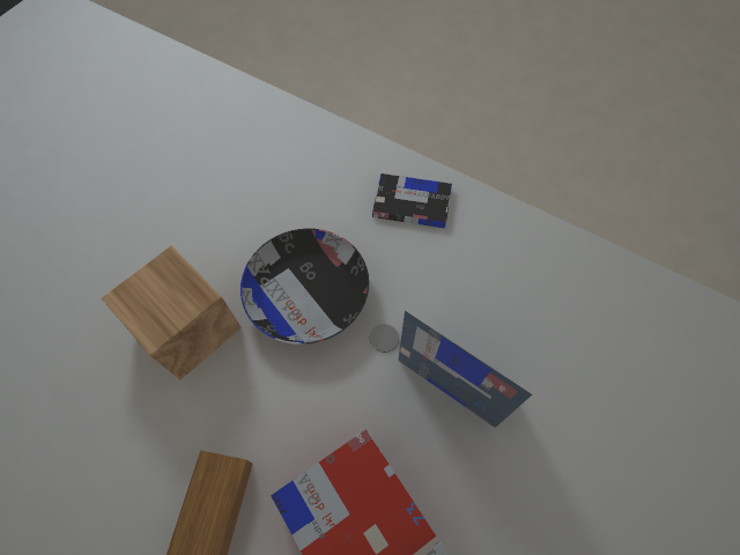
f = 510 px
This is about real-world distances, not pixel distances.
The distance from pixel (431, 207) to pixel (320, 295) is 4.9 inches.
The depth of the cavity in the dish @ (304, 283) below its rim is 0.7 inches.
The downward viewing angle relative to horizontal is 63 degrees.
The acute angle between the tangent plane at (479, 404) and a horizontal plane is 90 degrees.
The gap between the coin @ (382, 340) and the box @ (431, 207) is 3.8 inches.
